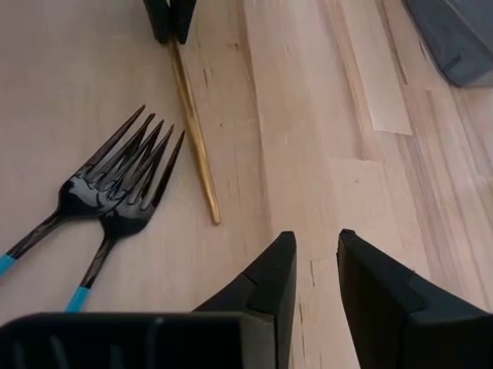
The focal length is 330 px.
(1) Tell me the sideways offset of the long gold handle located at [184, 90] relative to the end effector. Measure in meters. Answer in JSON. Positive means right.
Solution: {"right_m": -0.07}
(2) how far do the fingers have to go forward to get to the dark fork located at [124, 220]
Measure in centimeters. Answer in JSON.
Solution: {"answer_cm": 4}
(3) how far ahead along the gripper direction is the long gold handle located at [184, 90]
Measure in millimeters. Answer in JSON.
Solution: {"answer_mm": 97}
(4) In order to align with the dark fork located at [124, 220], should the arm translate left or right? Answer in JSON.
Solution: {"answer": "left"}
